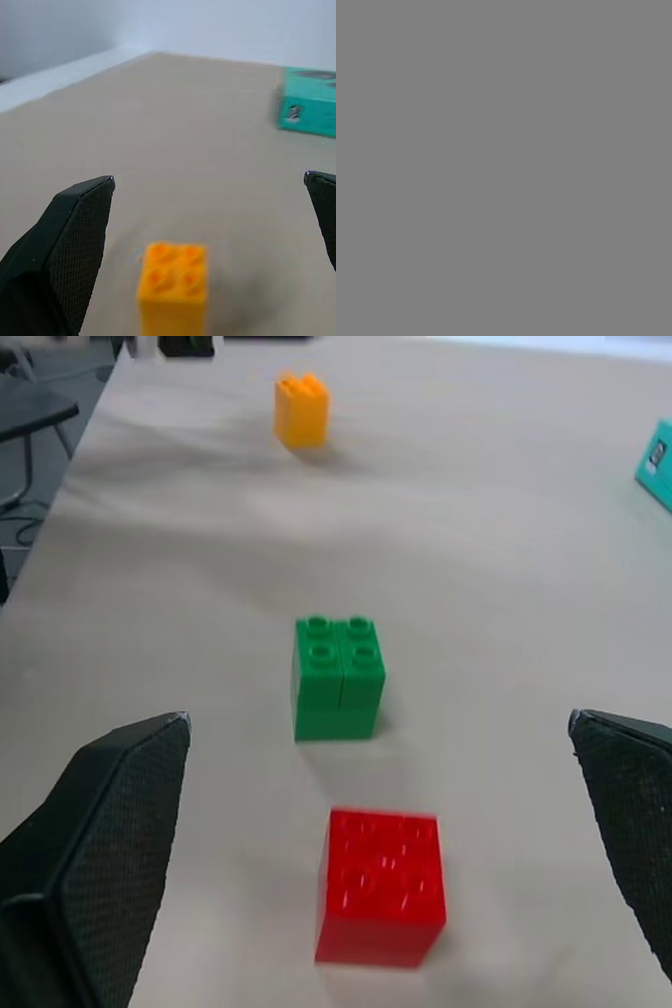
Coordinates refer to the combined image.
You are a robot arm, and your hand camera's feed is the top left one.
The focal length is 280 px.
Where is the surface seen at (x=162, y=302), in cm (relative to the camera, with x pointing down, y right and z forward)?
(5.4, -0.2, 11.0)

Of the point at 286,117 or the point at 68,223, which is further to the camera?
the point at 286,117

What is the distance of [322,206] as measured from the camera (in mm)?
88

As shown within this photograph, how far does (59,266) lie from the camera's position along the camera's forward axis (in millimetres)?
62

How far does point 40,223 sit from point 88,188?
0.063 ft

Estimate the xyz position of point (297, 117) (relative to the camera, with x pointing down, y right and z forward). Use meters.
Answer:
(-0.059, 0.150, 0.308)

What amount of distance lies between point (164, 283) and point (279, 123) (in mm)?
269

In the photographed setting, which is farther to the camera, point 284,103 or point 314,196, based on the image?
point 284,103

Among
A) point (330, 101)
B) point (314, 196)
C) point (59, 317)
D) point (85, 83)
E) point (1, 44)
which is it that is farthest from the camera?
point (1, 44)

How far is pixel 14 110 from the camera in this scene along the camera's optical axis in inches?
15.17

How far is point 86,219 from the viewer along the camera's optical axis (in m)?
0.077

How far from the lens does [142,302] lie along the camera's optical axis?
0.363 feet

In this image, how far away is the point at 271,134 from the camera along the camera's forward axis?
0.317m

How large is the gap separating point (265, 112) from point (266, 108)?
1.5 cm

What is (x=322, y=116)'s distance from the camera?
0.972 ft

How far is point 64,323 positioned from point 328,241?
0.079m

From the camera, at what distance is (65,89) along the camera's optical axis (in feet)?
1.505

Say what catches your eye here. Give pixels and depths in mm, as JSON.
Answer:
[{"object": "yellow-orange cube", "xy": [172, 287], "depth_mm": 114}]
